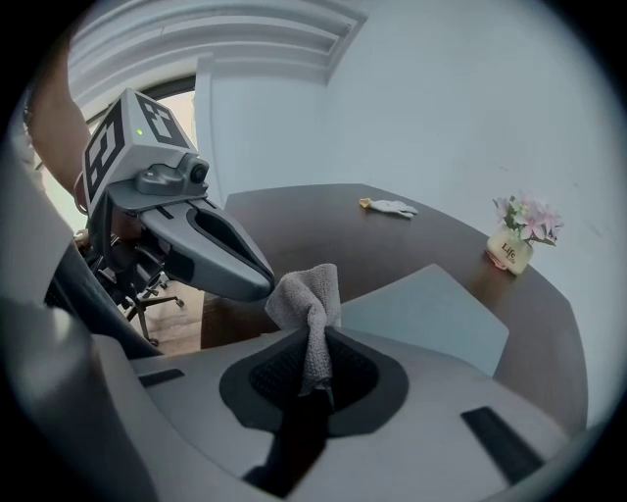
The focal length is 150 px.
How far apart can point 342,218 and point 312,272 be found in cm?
28.3

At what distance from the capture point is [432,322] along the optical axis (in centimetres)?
12.7

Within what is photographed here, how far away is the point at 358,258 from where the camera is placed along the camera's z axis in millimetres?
241

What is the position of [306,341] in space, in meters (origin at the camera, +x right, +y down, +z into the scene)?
(-0.007, 0.060, 0.092)

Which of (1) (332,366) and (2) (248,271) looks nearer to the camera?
(1) (332,366)

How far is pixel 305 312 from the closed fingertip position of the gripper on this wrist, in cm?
1.5

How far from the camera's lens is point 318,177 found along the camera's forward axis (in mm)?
1300

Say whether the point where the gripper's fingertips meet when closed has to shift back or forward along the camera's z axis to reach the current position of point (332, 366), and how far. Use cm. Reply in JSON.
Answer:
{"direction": "back", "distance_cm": 2.4}

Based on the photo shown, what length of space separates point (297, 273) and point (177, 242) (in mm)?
102

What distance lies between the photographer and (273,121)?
935mm

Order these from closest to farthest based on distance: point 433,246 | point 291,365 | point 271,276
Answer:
point 291,365 < point 271,276 < point 433,246

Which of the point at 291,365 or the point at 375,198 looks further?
the point at 375,198

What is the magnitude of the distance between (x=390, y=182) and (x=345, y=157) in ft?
1.552

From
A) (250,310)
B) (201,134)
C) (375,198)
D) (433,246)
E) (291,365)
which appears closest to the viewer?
(291,365)

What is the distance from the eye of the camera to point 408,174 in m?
0.643

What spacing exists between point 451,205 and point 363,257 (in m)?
0.599

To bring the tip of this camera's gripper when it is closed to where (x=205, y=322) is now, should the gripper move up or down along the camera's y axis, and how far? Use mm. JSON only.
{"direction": "down", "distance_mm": 25}

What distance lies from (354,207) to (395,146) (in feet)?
1.811

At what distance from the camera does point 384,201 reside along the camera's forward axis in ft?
1.698

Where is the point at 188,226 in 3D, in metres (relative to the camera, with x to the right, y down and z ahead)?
(-0.090, -0.019, 0.086)

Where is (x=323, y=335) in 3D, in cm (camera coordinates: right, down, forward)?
(0.6, 5.8, 9.7)

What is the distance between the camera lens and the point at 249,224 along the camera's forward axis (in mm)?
353

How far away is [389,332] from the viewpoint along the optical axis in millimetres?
123

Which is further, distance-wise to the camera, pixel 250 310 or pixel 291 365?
pixel 250 310

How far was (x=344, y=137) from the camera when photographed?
96.5 cm

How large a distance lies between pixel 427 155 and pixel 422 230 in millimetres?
484

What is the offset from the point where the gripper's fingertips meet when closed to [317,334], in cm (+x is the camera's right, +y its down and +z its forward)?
(0.8, 0.4, -1.0)
